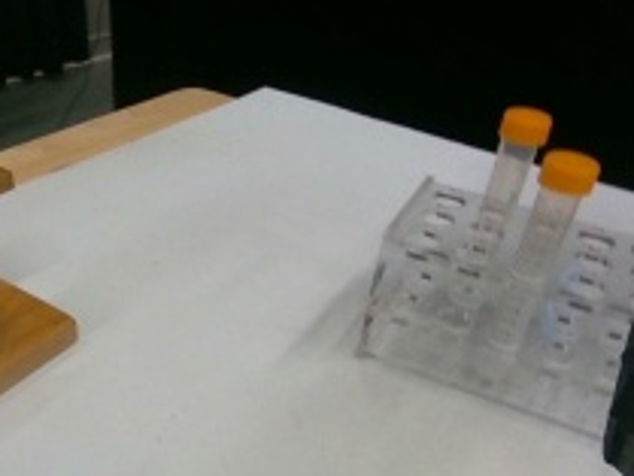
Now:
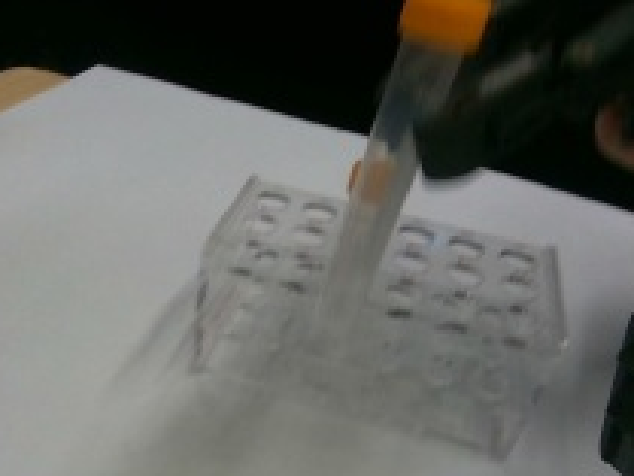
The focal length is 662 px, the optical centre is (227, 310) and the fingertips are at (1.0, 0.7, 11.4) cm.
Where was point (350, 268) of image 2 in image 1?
[525, 267]
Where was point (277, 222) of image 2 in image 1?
[453, 219]
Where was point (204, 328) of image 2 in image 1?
[375, 314]
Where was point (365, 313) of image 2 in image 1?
[542, 307]
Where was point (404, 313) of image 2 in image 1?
[585, 311]
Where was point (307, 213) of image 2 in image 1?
[483, 213]
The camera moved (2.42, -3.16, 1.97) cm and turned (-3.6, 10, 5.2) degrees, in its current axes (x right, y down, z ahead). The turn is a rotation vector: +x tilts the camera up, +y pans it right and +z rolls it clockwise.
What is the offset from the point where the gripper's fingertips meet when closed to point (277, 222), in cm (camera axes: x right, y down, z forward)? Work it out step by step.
Same point in image 1: (453, 219)
Lens distortion: small
Without the rotation = (453, 219) rotated by (3.6, -10, -5.2) degrees = (321, 166)
Shift in y = 166 − 222 = -56 px
Pixels from centre = 166 − 310 = -144 px
Depth = (focal length × move down − pixels from centre × move ahead) / shift = (662 × (-3.16) − (-144) × 1.97) / (-56) = (-2091.92 − (-283.68)) / (-56) = -1808.24 / (-56) = 32.3 cm
Right of the camera = (x − centre x) × depth / focal length = (277 − 227) × 32.3 / 662 = 2.4 cm
Down from the camera = (y − centre y) × depth / focal length = (222 − 310) × 32.3 / 662 = -4.3 cm
Offset = (right, down, depth) − fingertips = (2.4, -4.3, 32.3) − (1.0, 0.7, 11.4) = (1.4, -5.0, 20.9) cm
Between the fingers? no
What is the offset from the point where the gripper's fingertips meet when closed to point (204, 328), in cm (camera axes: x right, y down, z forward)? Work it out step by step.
Same point in image 1: (375, 314)
Lens distortion: small
Without the rotation = (375, 314) rotated by (3.6, -10, -5.2) degrees = (255, 265)
Shift in y = 265 − 328 = -63 px
Pixels from centre = 265 − 310 = -45 px
Depth = (focal length × move down − pixels from centre × move ahead) / shift = (662 × (-3.16) − (-45) × 1.97) / (-63) = (-2091.92 − (-88.65)) / (-63) = -2003.27 / (-63) = 31.8 cm
Right of the camera = (x − centre x) × depth / focal length = (204 − 227) × 31.8 / 662 = -1.1 cm
Down from the camera = (y − centre y) × depth / focal length = (328 − 310) × 31.8 / 662 = 0.9 cm
Offset = (right, down, depth) − fingertips = (-1.1, 0.9, 31.8) − (1.0, 0.7, 11.4) = (-2.1, 0.2, 20.4) cm
Between the fingers? no
